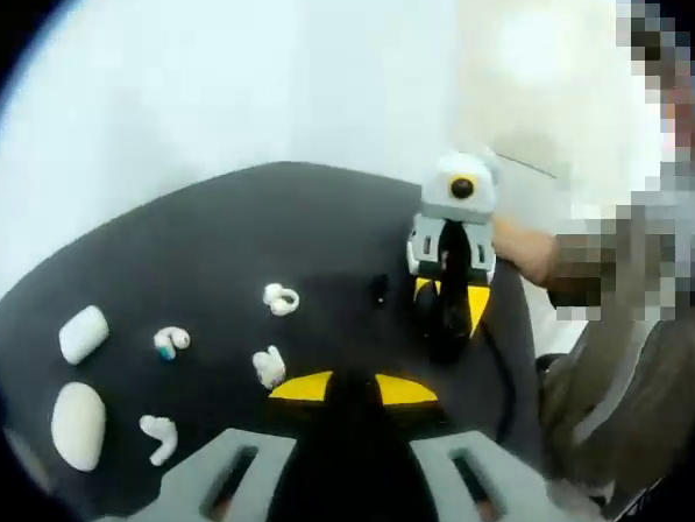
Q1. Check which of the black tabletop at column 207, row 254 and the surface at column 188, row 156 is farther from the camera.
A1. The surface at column 188, row 156

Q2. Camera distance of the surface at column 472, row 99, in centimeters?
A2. Approximately 48.2 cm

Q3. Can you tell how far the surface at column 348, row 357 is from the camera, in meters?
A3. Approximately 0.161 m

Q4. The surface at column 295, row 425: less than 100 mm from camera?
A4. Yes

